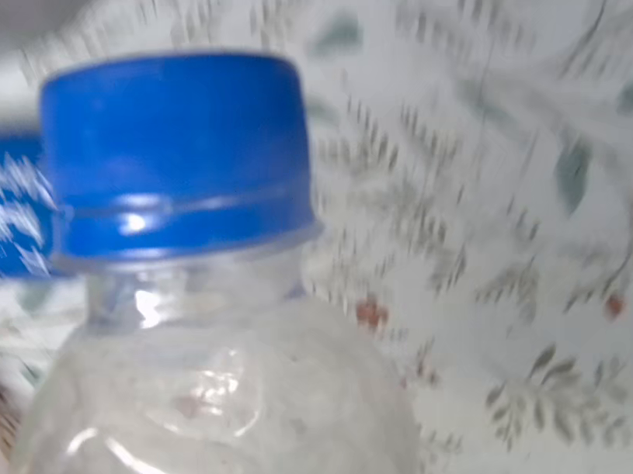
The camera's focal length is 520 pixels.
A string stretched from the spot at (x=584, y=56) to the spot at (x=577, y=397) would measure 156 mm.
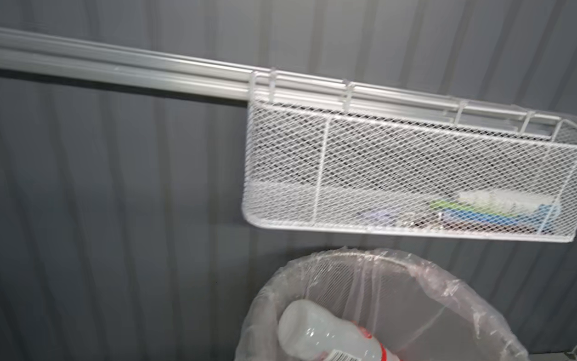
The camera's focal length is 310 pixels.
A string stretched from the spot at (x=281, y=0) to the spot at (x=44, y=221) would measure 384 mm.
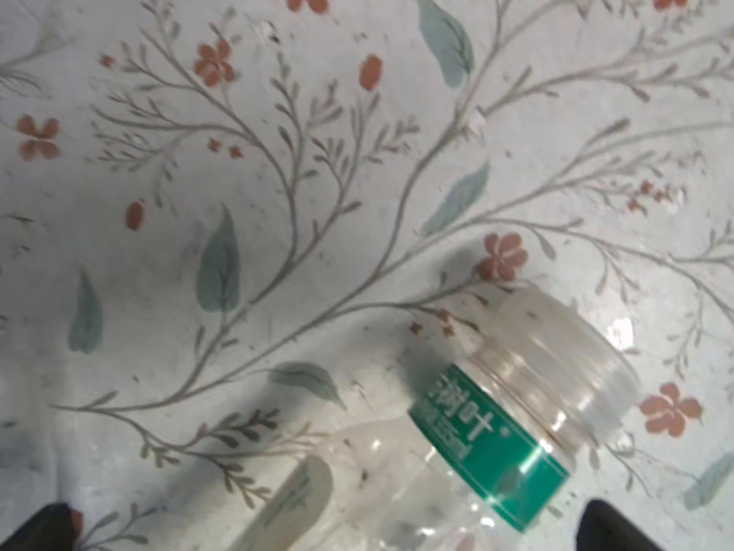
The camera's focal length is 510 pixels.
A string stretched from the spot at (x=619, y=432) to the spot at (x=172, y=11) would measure 188 mm.
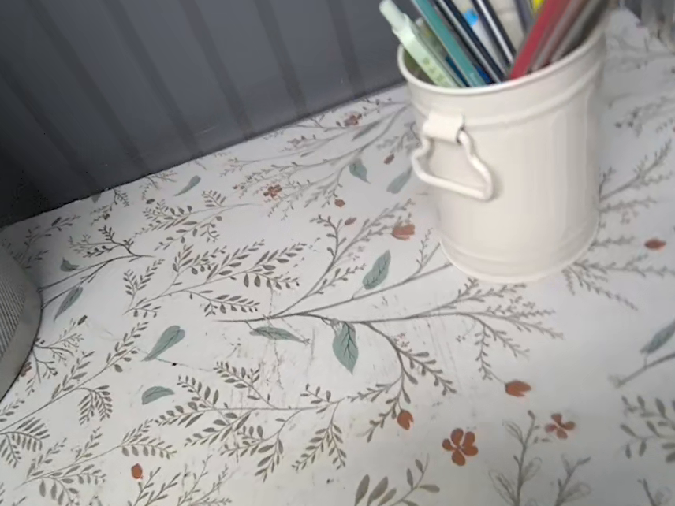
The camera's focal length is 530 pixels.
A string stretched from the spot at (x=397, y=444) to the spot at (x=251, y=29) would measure 365 mm.
